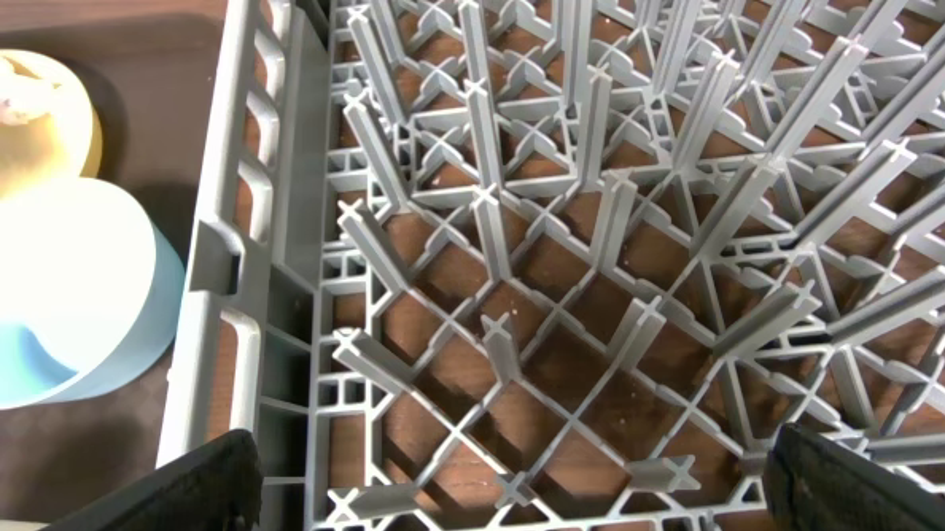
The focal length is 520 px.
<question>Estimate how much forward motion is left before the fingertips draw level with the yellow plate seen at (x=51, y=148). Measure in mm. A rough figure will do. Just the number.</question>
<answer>262</answer>
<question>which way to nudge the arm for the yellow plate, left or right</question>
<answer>left</answer>
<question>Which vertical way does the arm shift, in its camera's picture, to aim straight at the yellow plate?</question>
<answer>up</answer>
